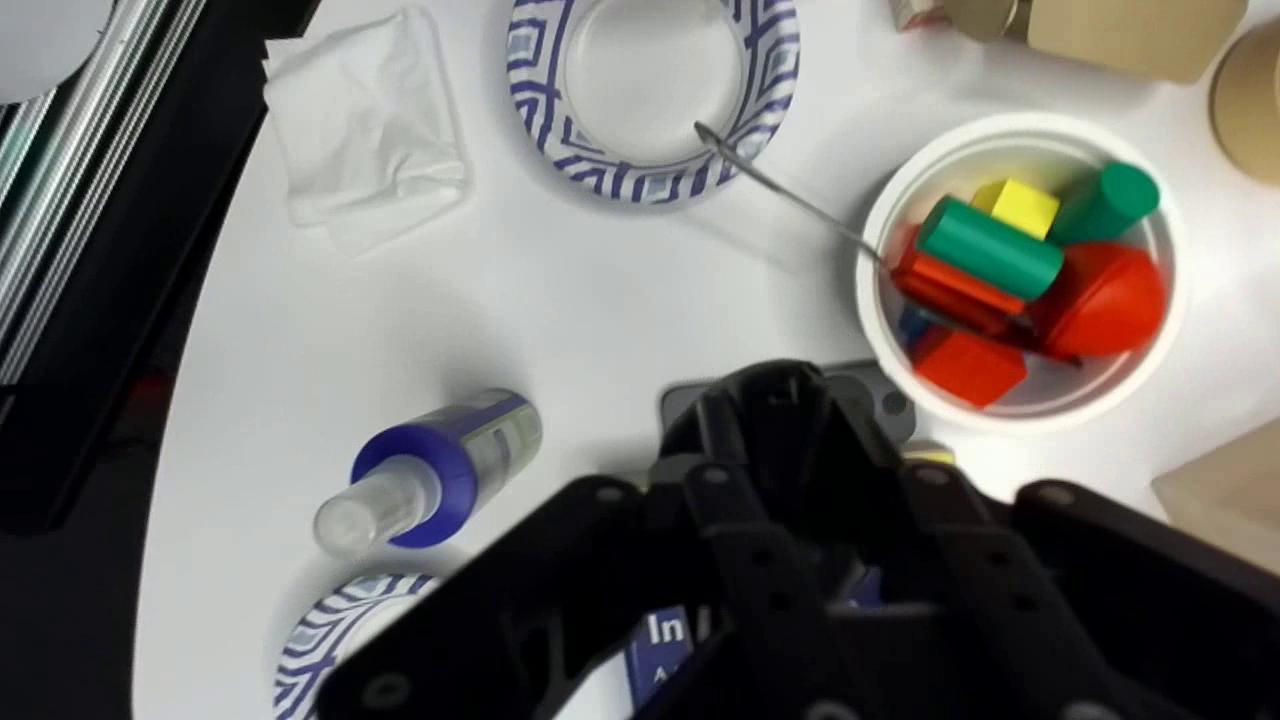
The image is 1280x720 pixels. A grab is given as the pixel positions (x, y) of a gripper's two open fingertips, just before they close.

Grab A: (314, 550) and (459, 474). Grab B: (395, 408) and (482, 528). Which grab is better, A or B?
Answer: A

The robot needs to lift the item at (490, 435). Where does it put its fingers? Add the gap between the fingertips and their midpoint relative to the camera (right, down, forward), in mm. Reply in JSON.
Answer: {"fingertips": [[320, 442], [440, 574]], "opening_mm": 65, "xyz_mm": [-97, 53, 267]}

